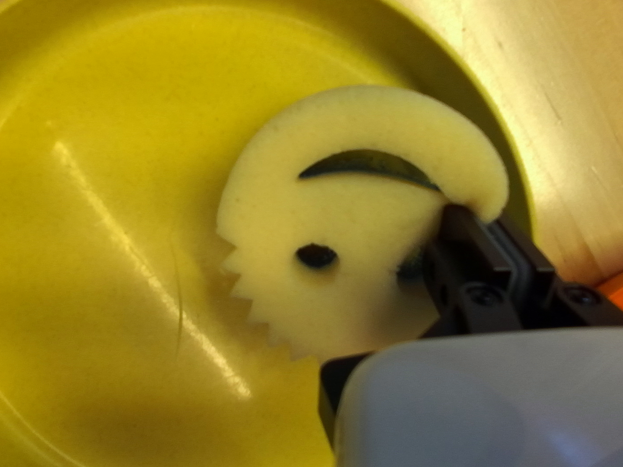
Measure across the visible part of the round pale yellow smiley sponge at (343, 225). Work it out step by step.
Actual size ≈ 9.9 cm
Edges: (274, 340), (424, 95)
Apparent size = √((424 - 274)² + (340 - 95)²) = 287 px
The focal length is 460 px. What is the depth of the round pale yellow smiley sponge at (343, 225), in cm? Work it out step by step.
Depth = focal length × actual size / apparent size = 460 × 9.9 / 287 = 15.9 cm
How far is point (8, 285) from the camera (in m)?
0.19
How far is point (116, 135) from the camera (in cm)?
18.1
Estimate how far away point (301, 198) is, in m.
0.15
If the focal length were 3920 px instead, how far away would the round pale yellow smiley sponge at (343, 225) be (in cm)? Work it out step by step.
Depth = focal length × actual size / apparent size = 3920 × 9.9 / 287 = 135.2 cm
